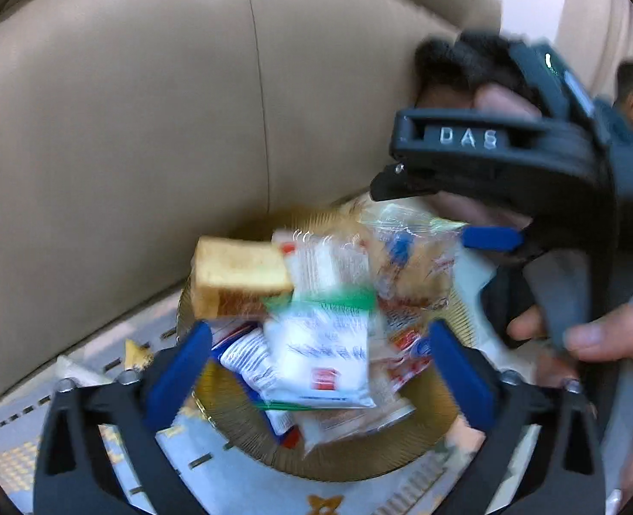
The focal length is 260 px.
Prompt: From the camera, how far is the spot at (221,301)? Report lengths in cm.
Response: 19.5 centimeters

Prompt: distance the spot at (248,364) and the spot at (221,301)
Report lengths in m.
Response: 0.054 meters

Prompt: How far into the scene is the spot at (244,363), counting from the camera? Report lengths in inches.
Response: 7.5 inches

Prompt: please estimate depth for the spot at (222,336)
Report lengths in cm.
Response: 20.2 centimeters

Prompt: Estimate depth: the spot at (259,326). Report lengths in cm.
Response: 21.0 centimeters

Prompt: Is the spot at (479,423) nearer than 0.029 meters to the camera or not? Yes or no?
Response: No

